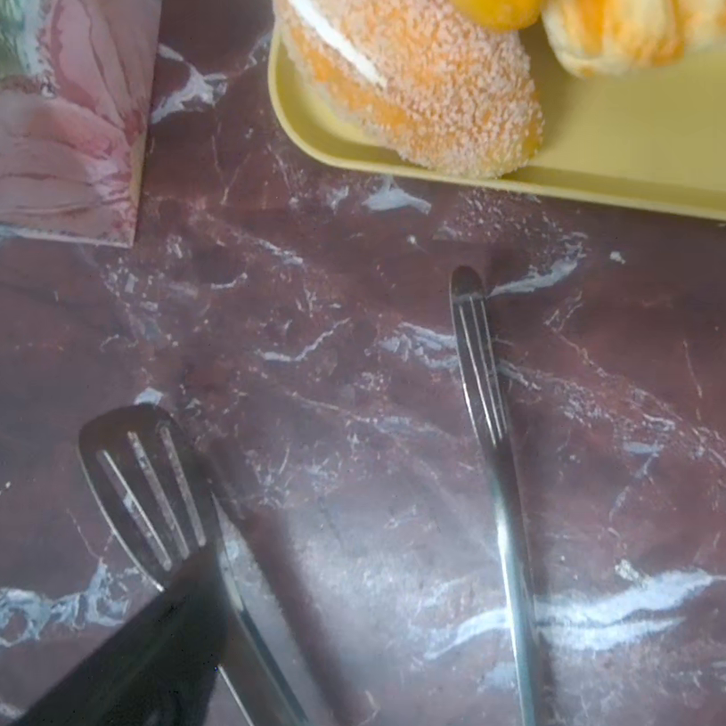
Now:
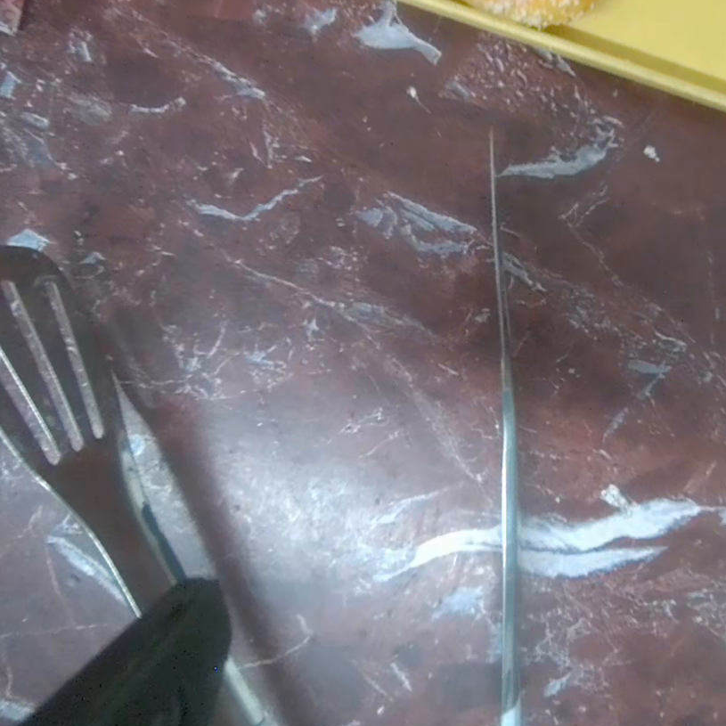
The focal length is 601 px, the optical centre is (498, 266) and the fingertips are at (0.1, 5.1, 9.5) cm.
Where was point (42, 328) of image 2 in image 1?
[158, 464]
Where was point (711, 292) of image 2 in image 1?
[690, 372]
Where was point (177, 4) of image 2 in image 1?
[236, 204]
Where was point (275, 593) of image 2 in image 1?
[346, 673]
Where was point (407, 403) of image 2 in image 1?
[436, 499]
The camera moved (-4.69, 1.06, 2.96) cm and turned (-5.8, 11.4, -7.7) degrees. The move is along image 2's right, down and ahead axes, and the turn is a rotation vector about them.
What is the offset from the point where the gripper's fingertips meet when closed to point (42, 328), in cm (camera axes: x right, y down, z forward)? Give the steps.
In image 1: (158, 464)
Lens distortion: small
Without the rotation = (158, 464) rotated by (5.8, -11.4, 7.7) degrees = (-34, 362)
Shift in x = -34 - 42 = -76 px
Pixels from centre = -34 - 498 = -532 px
Depth = (focal length * move right - pixels from centre * move ahead) / shift = (601 * (-4.69) - (-532) * 2.96) / (-76) = (-2818.69 - (-1574.72)) / (-76) = -1243.97 / (-76) = 16.4 cm
Right of the camera = (x - centre x) * depth / focal length = (42 - 498) * 16.4 / 601 = -12.4 cm
Down from the camera = (y - centre y) * depth / focal length = (328 - 266) * 16.4 / 601 = 1.7 cm
Offset = (right, down, depth) - fingertips = (-12.4, 1.7, 16.4) - (0.1, 5.1, 9.5) = (-12.5, -3.4, 6.9) cm
Would closing now pinch that exact spot? no
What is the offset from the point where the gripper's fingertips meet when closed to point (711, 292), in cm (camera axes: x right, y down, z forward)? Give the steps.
In image 1: (690, 372)
Lens distortion: small
Without the rotation = (690, 372) rotated by (5.8, -11.4, 7.7) degrees = (552, 323)
Shift in x = 552 - 711 = -159 px
Pixels from centre = 552 - 498 = 54 px
Depth = (focal length * move right - pixels from centre * move ahead) / shift = (601 * (-4.69) - 54 * 2.96) / (-159) = (-2818.69 - 159.84) / (-159) = -2978.53 / (-159) = 18.7 cm
Right of the camera = (x - centre x) * depth / focal length = (711 - 498) * 18.7 / 601 = 6.6 cm
Down from the camera = (y - centre y) * depth / focal length = (292 - 266) * 18.7 / 601 = 0.8 cm
Offset = (right, down, depth) - fingertips = (6.6, 0.8, 18.7) - (0.1, 5.1, 9.5) = (6.5, -4.3, 9.2) cm
Would closing now pinch that exact spot? no
